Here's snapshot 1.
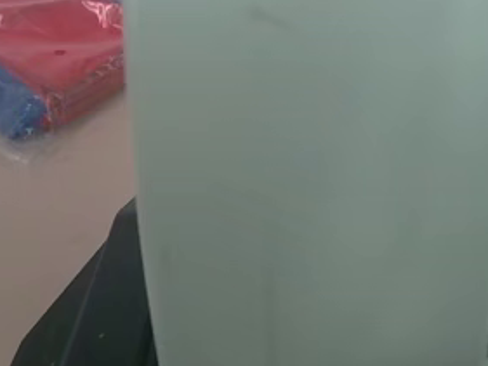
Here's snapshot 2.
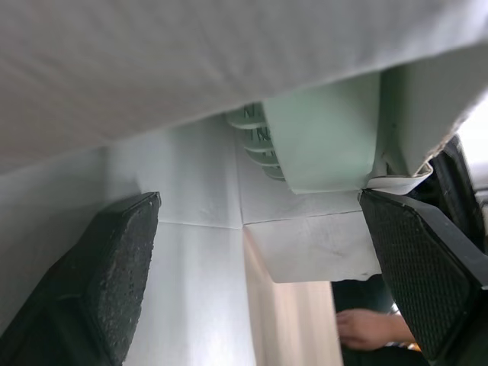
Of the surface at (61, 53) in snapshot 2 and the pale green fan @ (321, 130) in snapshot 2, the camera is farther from the pale green fan @ (321, 130) in snapshot 2.
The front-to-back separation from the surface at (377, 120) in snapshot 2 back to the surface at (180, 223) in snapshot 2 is 4.4cm.
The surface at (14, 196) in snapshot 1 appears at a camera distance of 31.7cm.
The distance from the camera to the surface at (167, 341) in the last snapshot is 10.1cm.
